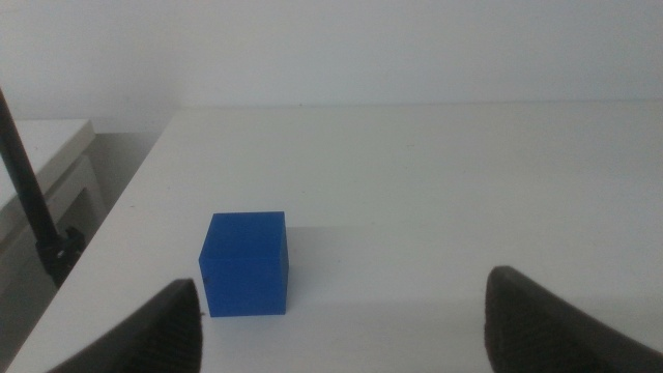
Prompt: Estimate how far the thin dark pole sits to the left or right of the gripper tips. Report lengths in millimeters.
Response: left: 293

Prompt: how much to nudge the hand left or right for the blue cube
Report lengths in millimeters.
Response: left: 59

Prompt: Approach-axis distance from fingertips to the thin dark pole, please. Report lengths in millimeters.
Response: 315

